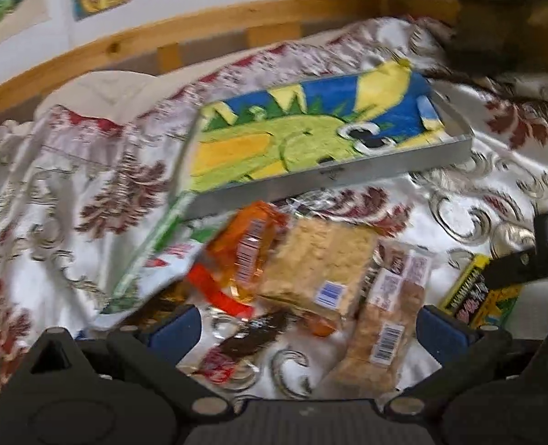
(1) depth check: the box @ (x=329, y=179) vs pixel (x=24, y=302), which is farther
Solution: The box @ (x=329, y=179)
(2) Is pixel (x=318, y=397) nearer than 100 millimeters to the camera or not? (Y/N)
Solution: N
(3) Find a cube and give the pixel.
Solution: Not in frame
